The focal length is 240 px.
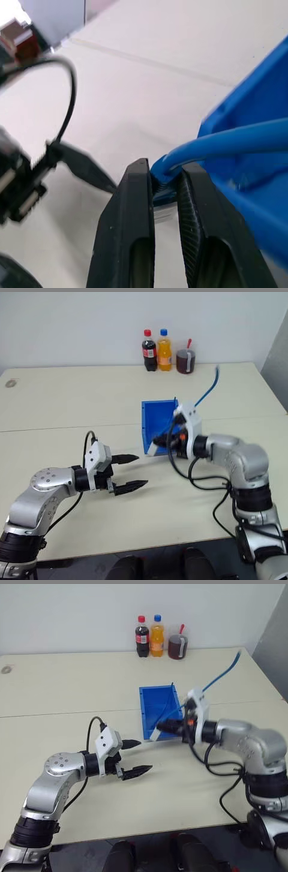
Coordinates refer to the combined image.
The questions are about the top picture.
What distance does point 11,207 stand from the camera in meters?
0.176

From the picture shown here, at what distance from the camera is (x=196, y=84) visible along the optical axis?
0.347m

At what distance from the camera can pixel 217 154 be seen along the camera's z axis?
0.061 meters

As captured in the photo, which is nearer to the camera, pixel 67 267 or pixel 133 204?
pixel 133 204

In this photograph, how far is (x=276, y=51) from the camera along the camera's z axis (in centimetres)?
19.2

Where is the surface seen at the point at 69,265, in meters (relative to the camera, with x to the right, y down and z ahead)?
(-0.077, 0.126, 0.241)

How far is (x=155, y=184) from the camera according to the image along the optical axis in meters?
0.084

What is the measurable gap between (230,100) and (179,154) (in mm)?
123

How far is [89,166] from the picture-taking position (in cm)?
19.0

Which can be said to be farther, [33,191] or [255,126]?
[33,191]

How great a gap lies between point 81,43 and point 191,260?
657mm

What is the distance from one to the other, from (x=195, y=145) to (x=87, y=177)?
0.144 metres

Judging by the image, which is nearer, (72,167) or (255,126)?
(255,126)

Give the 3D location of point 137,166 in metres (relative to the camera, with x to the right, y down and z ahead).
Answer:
(-0.002, 0.008, 0.083)

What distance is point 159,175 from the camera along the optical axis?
0.264 ft

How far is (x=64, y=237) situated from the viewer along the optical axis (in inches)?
10.23

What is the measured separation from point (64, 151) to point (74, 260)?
0.403 ft
